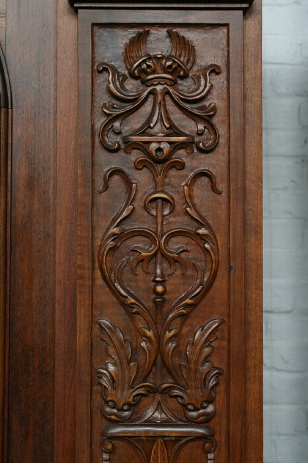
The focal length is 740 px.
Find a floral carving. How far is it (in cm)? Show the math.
Pixel: (158, 247)
Edges: (145, 28), (158, 458)
Apparent size = √((158 - 145)² + (458 - 28)²) = 430 px
Actual size ≈ 38.5 cm
Distance from the camera = focal length × actual size / apparent size = 740 × 38.5 / 430 = 66.3 cm
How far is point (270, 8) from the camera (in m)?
0.79
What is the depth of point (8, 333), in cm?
68.5
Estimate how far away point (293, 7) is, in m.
0.80
